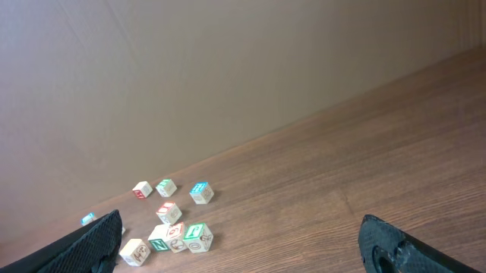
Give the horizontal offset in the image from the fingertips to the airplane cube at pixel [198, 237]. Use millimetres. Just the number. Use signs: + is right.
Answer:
-62
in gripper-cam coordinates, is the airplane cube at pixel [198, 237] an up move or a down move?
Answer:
down
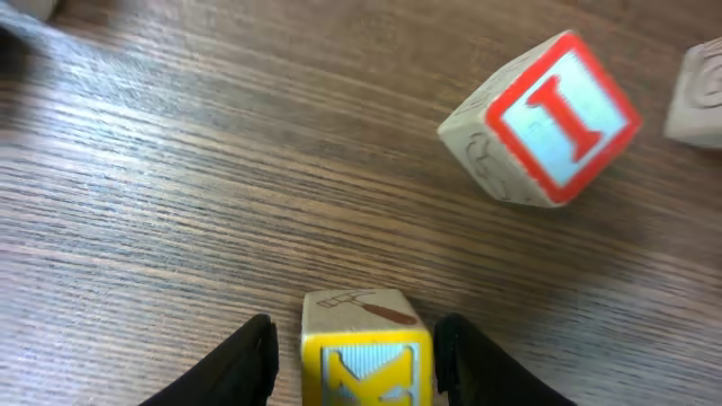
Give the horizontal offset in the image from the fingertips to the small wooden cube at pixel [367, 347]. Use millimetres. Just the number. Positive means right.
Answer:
2
